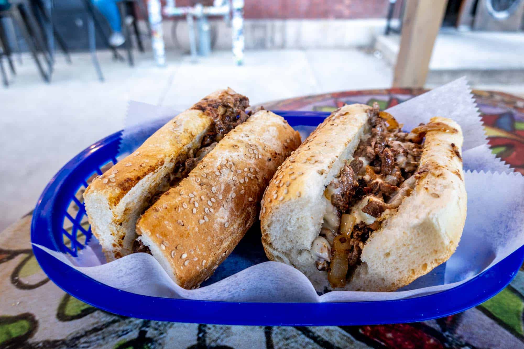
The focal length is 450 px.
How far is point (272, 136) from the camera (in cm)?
30.1
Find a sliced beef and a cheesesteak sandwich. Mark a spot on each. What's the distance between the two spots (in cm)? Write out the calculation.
Sliced beef: at (344, 188), depth ≈ 24.1 cm
Cheesesteak sandwich: at (366, 201), depth ≈ 23.7 cm
Difference in the image plane ≈ 1.3 cm
Depth difference = 24.1 - 23.7 = 0.4 cm
Total distance = √(difference in the image plane² + depth difference²) = √(1.3² + 0.4²) = 1.4 cm
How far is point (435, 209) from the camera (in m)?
0.21
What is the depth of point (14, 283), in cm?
24.3
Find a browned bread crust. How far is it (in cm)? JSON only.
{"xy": [216, 200], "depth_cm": 25.5}
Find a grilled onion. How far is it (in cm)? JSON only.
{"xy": [339, 262], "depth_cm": 23.7}
